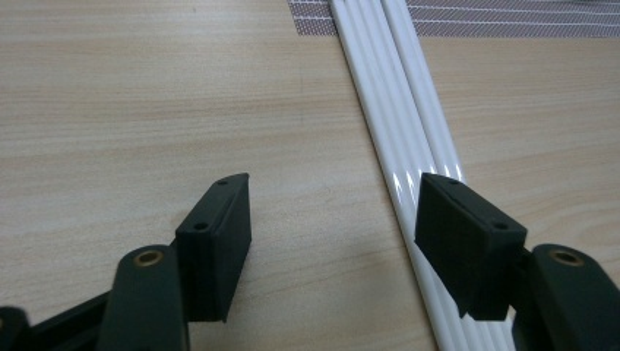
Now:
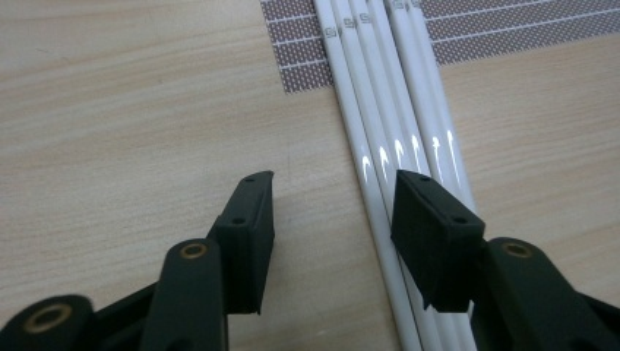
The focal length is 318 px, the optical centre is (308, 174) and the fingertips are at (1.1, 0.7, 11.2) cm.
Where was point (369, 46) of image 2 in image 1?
[366, 10]
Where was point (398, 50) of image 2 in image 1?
[388, 19]
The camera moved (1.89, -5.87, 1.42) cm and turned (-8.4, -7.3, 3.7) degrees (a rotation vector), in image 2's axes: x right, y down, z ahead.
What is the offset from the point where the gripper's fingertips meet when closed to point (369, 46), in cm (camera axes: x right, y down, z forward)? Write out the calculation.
Match in image 1: (366, 10)
Lens distortion: small
Without the rotation = (366, 10) rotated by (8.4, 7.3, -3.7) degrees = (403, -67)
Disparity in y = -67 - 46 = -113 px
Pixels from centre = -67 - 174 = -241 px
Depth = (focal length * move down - pixels from centre * move ahead) / disparity = (318 * (-5.87) - (-241) * 1.42) / (-113) = (-1866.66 - (-342.22)) / (-113) = -1524.44 / (-113) = 13.5 cm
Right of the camera = (x - centre x) * depth / focal length = (369 - 308) * 13.5 / 318 = 2.6 cm
Down from the camera = (y - centre y) * depth / focal length = (46 - 174) * 13.5 / 318 = -5.4 cm
Offset = (right, down, depth) - fingertips = (2.6, -5.4, 13.5) - (1.1, 0.7, 11.2) = (1.5, -6.1, 2.3) cm
Between the fingers? no
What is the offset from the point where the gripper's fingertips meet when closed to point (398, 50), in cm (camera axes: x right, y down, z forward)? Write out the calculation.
Match in image 1: (388, 19)
Lens distortion: small
Without the rotation = (388, 19) rotated by (8.4, 7.3, -3.7) degrees = (429, -59)
Disparity in y = -59 - 50 = -109 px
Pixels from centre = -59 - 174 = -233 px
Depth = (focal length * move down - pixels from centre * move ahead) / disparity = (318 * (-5.87) - (-233) * 1.42) / (-109) = (-1866.66 - (-330.86)) / (-109) = -1535.8 / (-109) = 14.1 cm
Right of the camera = (x - centre x) * depth / focal length = (398 - 308) * 14.1 / 318 = 4.0 cm
Down from the camera = (y - centre y) * depth / focal length = (50 - 174) * 14.1 / 318 = -5.5 cm
Offset = (right, down, depth) - fingertips = (4.0, -5.5, 14.1) - (1.1, 0.7, 11.2) = (2.9, -6.2, 2.9) cm
Between the fingers? no
